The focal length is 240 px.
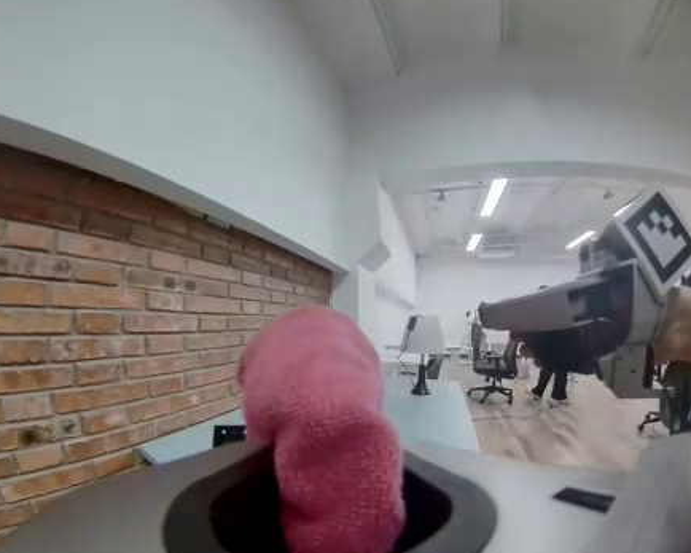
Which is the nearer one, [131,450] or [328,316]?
[328,316]

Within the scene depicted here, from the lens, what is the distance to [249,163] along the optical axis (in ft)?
2.437

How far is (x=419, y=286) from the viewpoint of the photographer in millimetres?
5586

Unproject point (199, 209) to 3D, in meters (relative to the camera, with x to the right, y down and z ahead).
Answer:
(-0.419, -0.210, 0.627)

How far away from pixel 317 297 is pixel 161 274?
0.945 meters

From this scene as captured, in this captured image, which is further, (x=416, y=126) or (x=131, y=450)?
(x=416, y=126)

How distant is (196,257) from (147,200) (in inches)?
8.86

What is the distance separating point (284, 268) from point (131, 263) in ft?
2.293

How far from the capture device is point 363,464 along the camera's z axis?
0.054 metres

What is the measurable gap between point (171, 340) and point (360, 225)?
4.378ft

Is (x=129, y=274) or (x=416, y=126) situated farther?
(x=416, y=126)

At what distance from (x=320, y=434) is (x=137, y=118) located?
0.680m

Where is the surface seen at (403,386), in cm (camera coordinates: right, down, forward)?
(30.3, 54.2, 112.0)

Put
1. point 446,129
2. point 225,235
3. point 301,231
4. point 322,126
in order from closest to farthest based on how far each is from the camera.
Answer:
point 225,235 < point 301,231 < point 322,126 < point 446,129

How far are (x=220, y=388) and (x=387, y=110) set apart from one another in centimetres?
217.6

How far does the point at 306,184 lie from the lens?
1119mm

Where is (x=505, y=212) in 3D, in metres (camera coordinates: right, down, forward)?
(2.883, -1.207, 4.030)

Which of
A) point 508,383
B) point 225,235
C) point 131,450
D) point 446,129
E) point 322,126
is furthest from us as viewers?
point 508,383

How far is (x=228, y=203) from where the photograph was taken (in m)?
0.645

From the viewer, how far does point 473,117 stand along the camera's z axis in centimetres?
154.3

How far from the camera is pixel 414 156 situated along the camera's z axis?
65.17 inches

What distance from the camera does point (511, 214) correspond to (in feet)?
13.374

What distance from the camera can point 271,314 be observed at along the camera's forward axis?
0.996 meters
